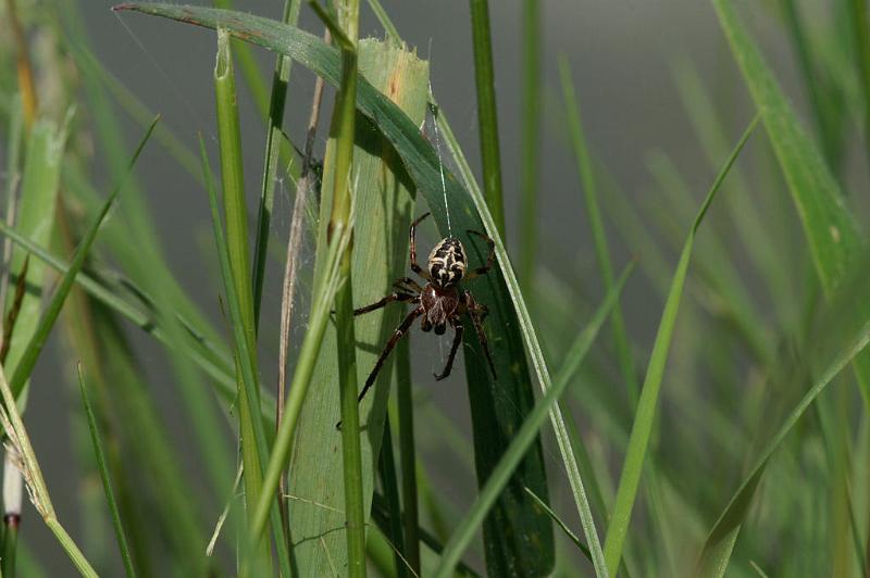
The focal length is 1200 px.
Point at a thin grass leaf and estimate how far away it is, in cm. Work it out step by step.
Position in the image: (238, 281)
Endpoints: (221, 29), (260, 568)
Size in the image = √((260 - 221)² + (568 - 29)²) = 540 px
Actual size ≈ 6.7 cm
Depth = focal length · actual size / size in the image = 1200 · 6.7 / 540 = 14.9 cm
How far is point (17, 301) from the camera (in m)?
0.195
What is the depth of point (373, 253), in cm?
17.1
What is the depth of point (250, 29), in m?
0.158
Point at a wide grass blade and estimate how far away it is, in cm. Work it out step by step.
Position in the image: (66, 286)
Endpoints: (12, 390), (156, 118)
Size in the image = √((156 - 12)² + (390 - 118)²) = 308 px
Actual size ≈ 4.3 cm
Depth = focal length · actual size / size in the image = 1200 · 4.3 / 308 = 16.8 cm
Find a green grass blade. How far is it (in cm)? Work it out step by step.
Position in the image: (598, 224)
Endpoints: (562, 58), (634, 403)
Size in the image = √((634 - 562)² + (403 - 58)²) = 352 px
Actual size ≈ 5.6 cm
Depth = focal length · actual size / size in the image = 1200 · 5.6 / 352 = 19.1 cm
